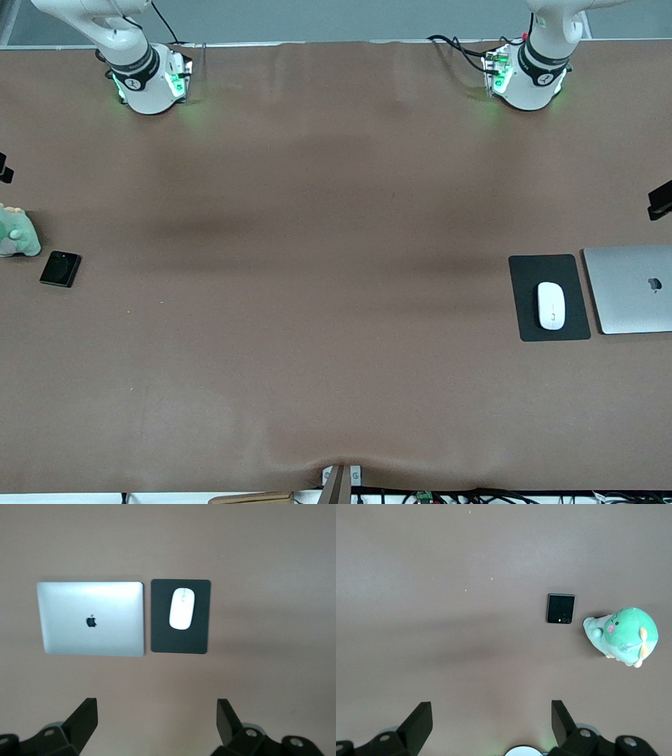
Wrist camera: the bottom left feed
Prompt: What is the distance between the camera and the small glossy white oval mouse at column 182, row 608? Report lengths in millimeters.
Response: It's 549 millimeters away.

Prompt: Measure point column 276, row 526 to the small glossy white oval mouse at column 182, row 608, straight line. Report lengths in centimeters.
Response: Just about 31.6 centimeters.

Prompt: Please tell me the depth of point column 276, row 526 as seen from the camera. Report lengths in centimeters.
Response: Roughly 51.3 centimeters.

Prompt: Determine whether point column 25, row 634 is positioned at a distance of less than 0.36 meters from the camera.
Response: no

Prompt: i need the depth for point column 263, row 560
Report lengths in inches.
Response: Approximately 20.9 inches.

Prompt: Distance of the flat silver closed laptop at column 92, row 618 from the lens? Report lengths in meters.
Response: I'd estimate 0.580 meters.

